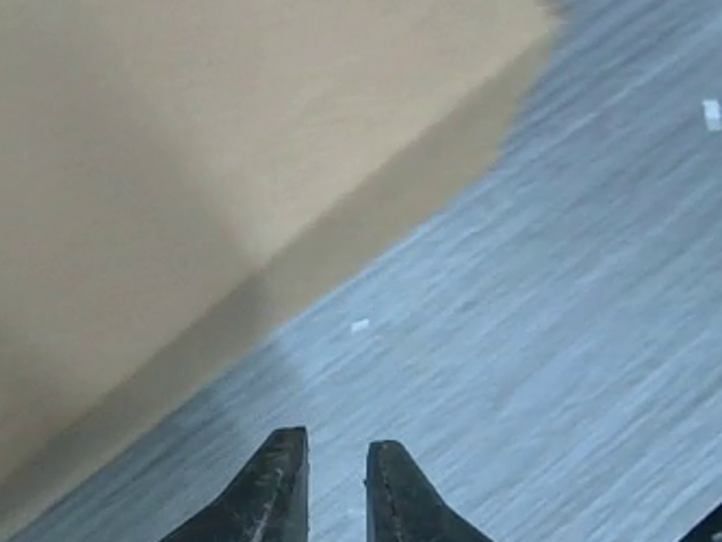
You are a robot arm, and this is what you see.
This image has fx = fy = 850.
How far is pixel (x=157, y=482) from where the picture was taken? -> About 17.9 cm from the camera.
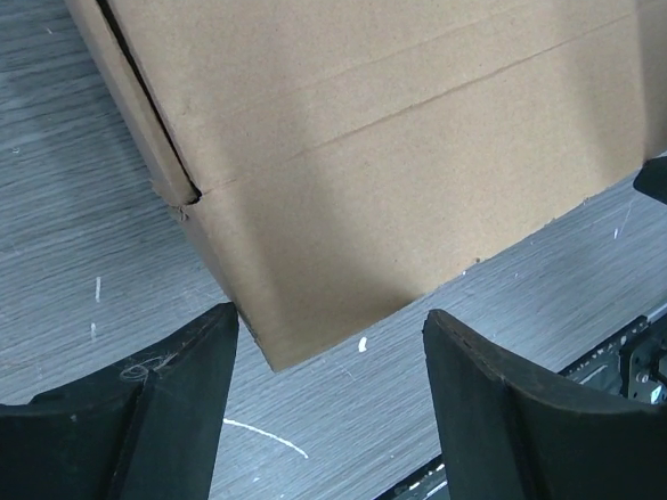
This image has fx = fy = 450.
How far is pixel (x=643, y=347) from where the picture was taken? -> About 39.8 cm from the camera.
